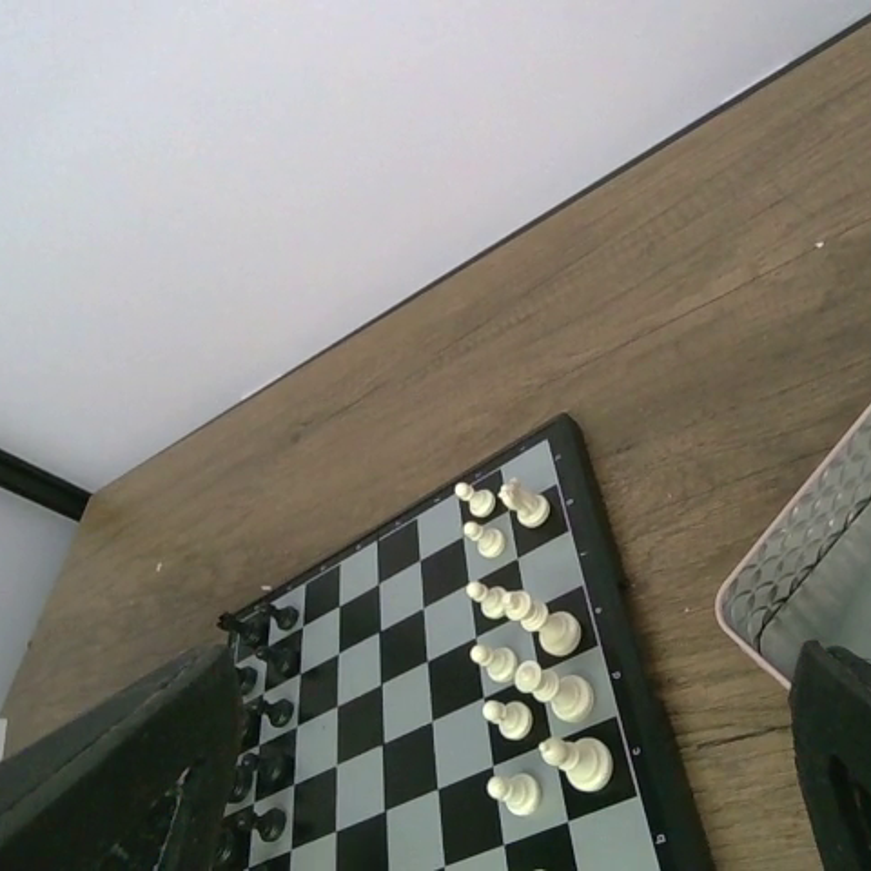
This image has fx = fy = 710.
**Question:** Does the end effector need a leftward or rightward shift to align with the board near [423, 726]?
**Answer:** left

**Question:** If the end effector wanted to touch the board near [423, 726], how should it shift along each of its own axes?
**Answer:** left 1.7 inches; down 8.0 inches; forward 7.1 inches

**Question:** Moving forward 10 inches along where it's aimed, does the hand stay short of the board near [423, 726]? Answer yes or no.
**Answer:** no

